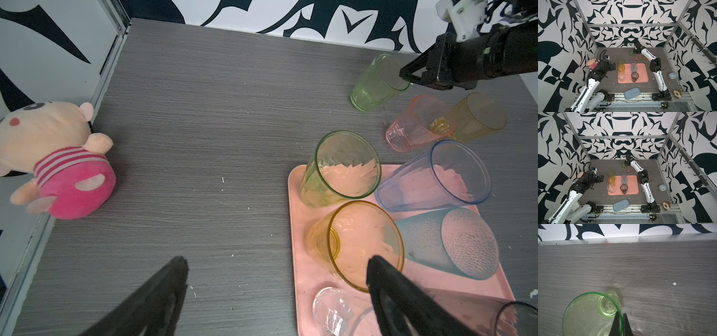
How far would the fingers have to move in a straight line to touch the salmon-pink tray seen at (x=297, y=204)?
24.9 centimetres
What distance lies between the plush pig seen at (x=58, y=162) and the tips of the gripper?
32.9 centimetres
